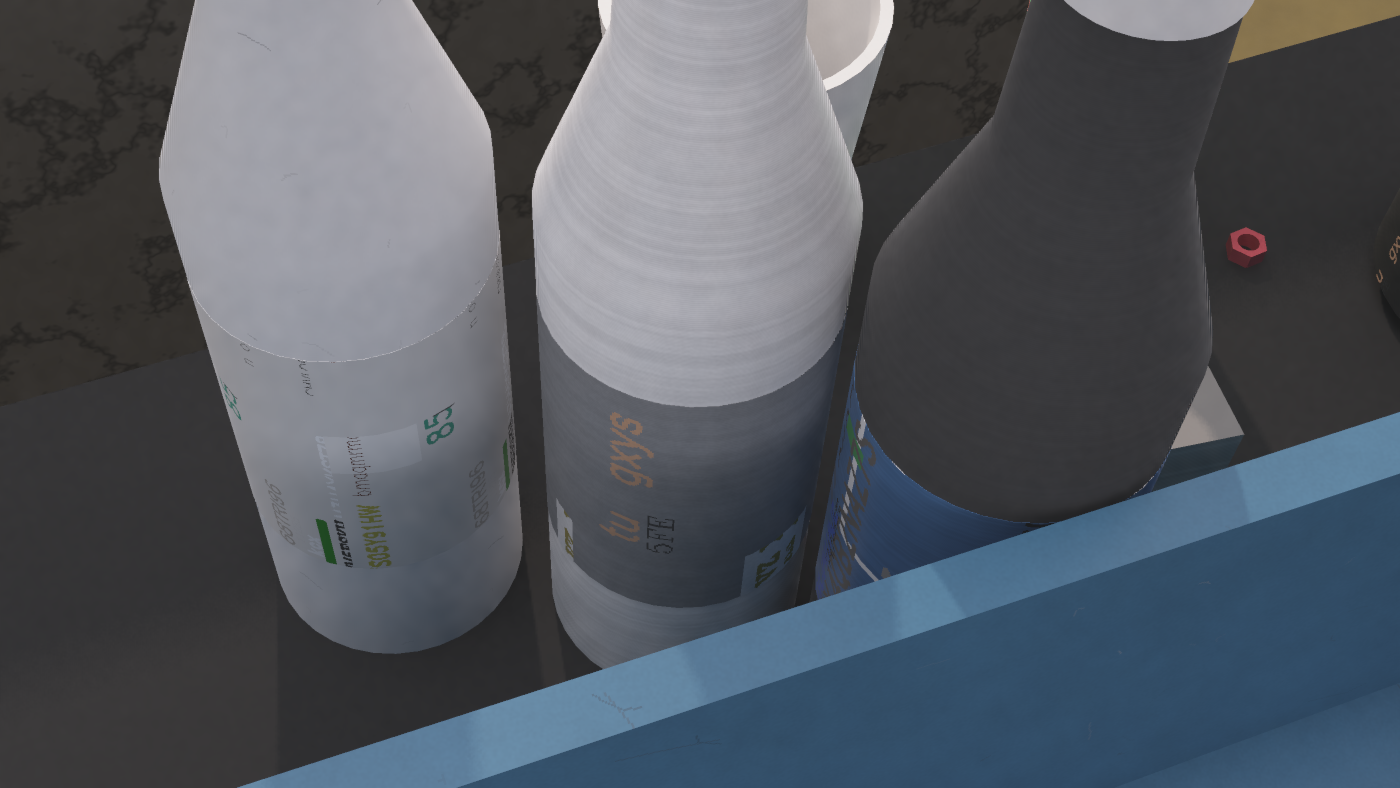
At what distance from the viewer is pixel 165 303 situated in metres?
0.825

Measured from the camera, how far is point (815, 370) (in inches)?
12.89

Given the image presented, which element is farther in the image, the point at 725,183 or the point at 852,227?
the point at 852,227

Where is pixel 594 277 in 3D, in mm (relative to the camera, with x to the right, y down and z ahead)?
(-18, -20, 301)

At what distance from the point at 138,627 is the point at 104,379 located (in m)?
0.075

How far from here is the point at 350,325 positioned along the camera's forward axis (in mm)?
313

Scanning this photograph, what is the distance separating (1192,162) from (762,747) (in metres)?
0.121

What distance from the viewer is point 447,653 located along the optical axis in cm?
41.5

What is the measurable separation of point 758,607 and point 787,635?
0.106 metres

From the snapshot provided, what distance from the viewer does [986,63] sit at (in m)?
0.924

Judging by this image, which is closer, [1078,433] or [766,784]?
[1078,433]

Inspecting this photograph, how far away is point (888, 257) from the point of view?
303mm

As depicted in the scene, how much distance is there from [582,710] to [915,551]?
0.079 m

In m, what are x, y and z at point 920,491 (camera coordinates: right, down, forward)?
(0.039, 0.017, 0.312)

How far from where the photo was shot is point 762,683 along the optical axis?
0.923 feet

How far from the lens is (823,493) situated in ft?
1.462

